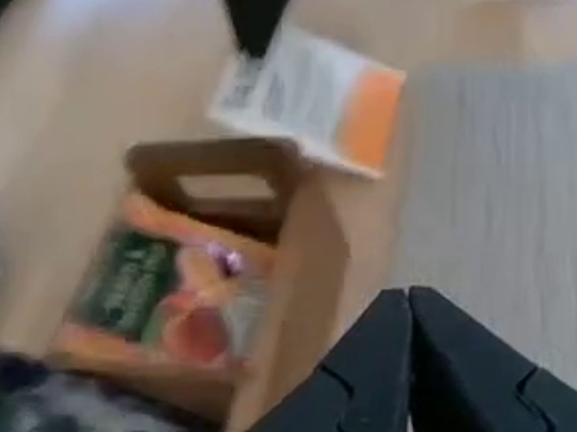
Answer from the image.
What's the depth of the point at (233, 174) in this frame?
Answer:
0.244 meters
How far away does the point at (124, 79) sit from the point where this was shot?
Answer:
0.399 meters
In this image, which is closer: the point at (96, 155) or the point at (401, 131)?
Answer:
the point at (401, 131)
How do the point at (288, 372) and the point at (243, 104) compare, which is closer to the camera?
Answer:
the point at (288, 372)
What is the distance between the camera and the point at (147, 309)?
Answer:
0.212 meters
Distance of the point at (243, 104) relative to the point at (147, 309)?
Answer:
0.104 meters
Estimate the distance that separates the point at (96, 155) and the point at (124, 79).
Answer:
0.068 meters
